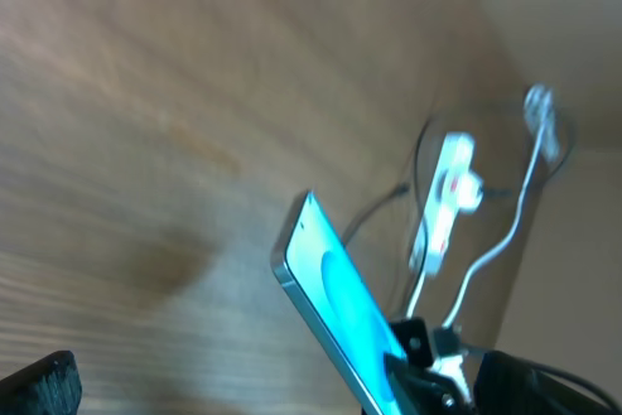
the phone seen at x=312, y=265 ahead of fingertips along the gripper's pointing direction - 9.0 cm
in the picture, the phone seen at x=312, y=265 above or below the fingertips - above
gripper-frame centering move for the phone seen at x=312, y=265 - 1.5 cm right / 2.5 cm down
